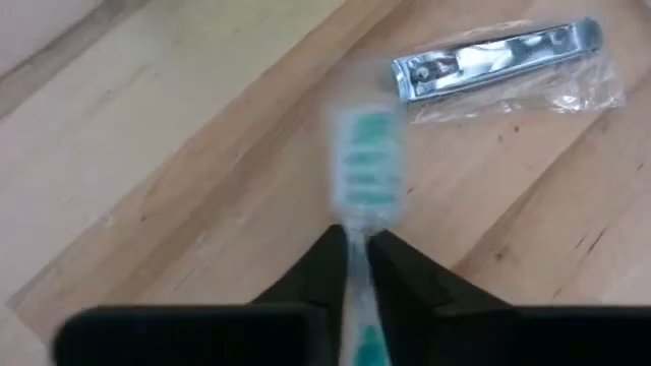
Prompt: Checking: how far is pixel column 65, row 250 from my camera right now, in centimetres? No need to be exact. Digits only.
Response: 10

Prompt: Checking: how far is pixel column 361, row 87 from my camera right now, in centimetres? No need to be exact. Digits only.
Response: 11

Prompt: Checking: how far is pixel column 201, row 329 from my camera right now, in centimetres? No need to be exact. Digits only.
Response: 3

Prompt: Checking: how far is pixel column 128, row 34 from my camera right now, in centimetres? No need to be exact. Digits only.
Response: 11

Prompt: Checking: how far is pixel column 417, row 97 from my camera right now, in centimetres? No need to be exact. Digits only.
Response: 11

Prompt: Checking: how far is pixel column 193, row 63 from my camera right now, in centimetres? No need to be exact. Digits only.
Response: 11

